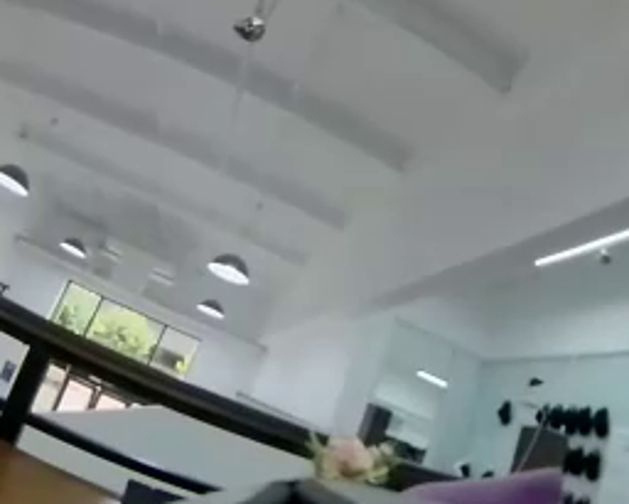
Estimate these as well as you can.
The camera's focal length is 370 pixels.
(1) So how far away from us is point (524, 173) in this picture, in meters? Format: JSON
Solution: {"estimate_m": 2.4}
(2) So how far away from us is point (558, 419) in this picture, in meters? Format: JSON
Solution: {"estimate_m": 3.6}
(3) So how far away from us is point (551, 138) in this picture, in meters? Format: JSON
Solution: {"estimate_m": 2.3}
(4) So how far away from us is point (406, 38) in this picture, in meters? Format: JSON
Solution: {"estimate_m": 3.2}
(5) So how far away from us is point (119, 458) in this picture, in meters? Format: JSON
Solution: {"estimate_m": 0.9}
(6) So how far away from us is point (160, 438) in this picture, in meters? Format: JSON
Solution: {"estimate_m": 2.1}
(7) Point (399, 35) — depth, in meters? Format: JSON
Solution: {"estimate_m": 3.1}
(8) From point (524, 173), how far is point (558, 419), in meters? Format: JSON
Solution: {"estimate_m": 3.0}
